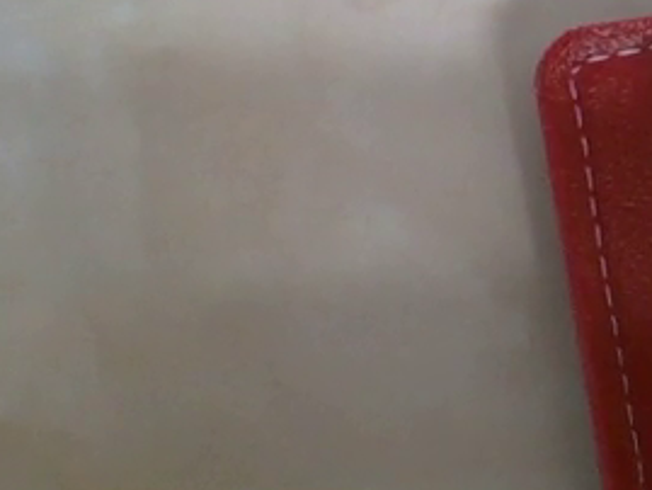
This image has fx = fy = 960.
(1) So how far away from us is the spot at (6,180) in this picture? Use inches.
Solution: That's 4.0 in.
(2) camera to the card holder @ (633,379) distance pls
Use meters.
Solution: The card holder @ (633,379) sits about 0.098 m away.
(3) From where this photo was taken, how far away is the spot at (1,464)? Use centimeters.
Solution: It's roughly 10.7 cm from the lens.
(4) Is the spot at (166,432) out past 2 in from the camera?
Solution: yes
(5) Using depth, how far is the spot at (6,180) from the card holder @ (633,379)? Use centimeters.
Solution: It's about 6.9 cm.
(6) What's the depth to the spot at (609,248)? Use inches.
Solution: Somewhere near 3.8 in.
